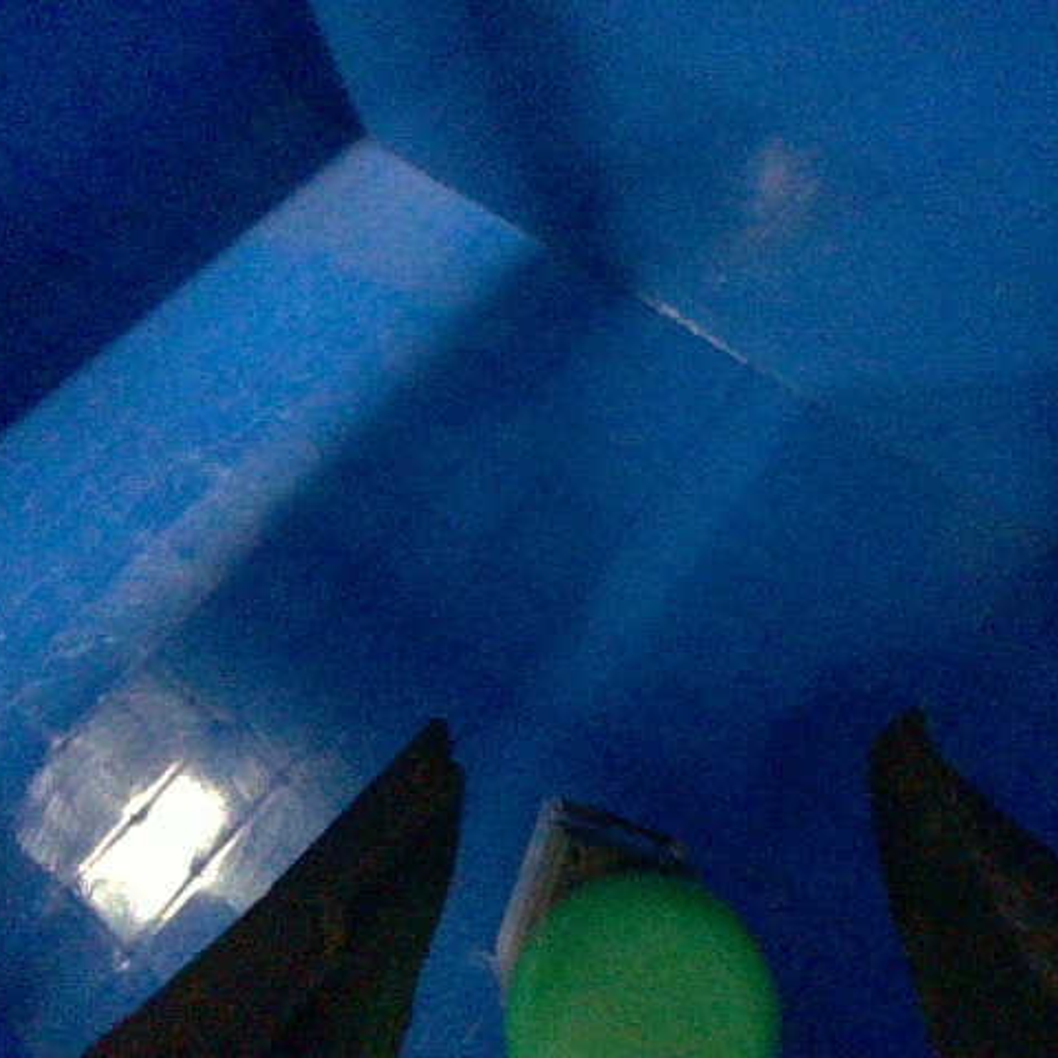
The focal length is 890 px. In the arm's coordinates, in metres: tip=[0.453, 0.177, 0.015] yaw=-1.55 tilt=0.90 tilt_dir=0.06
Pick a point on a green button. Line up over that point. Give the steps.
Green button: pixel (640, 970)
Going straight down, the gripper lands at: (651, 834)
Gap right in the image ≈ -0.003 m
Gap up in the image ≈ -0.024 m
Image right, in the arm's axes = (cos(yaw), sin(yaw)) = (cos(-1.55), sin(-1.55)) = (0.021, -1.000)
Image up, in the arm's axes = (-sin(yaw), cos(yaw)) = (1.000, 0.021)
Move = gap right × image right + gap up × image up = -0.003 × (0.021, -1.000) + (-0.024) × (1.000, 0.021) = (-0.024, 0.002) m
Goal = tip + move = (0.453, 0.177) + (-0.024, 0.002) = (0.429, 0.179) m
Length of the move = √((-0.024)² + 0.002²) = 0.024 m
Lined up to begin with (within 0.02 m)? 0.024 ≥ 0.02, so no
